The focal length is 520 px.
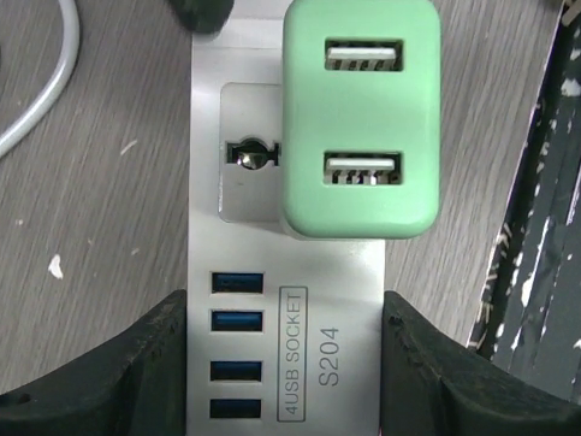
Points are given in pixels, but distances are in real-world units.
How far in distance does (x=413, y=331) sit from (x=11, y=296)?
20.2cm

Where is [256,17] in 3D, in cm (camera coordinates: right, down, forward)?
(-0.8, -4.8, 12.7)

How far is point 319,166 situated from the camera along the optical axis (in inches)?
3.22

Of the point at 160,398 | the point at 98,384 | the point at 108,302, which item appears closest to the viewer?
the point at 98,384

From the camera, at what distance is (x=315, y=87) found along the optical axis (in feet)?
0.270

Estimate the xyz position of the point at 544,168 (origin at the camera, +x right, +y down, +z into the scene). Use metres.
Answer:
(0.117, -0.023, 0.240)

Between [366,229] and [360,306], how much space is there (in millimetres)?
49

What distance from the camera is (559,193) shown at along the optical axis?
0.238 m

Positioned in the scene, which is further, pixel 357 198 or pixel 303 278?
pixel 303 278

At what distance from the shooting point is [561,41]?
0.807 feet

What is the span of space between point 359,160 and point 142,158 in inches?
7.07

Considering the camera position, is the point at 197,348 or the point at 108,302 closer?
the point at 197,348

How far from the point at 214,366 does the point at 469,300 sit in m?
0.147

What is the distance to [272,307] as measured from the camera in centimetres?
12.6

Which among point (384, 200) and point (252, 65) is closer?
point (384, 200)

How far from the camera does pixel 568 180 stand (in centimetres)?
23.9

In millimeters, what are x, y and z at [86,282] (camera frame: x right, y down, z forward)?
(-94, 30, 237)

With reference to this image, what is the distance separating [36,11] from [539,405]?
26.9 centimetres

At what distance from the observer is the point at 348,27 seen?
0.083 m

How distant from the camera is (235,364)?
126 millimetres

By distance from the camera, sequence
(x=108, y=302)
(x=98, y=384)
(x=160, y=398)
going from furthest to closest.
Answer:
1. (x=108, y=302)
2. (x=160, y=398)
3. (x=98, y=384)

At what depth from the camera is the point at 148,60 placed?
24.7cm
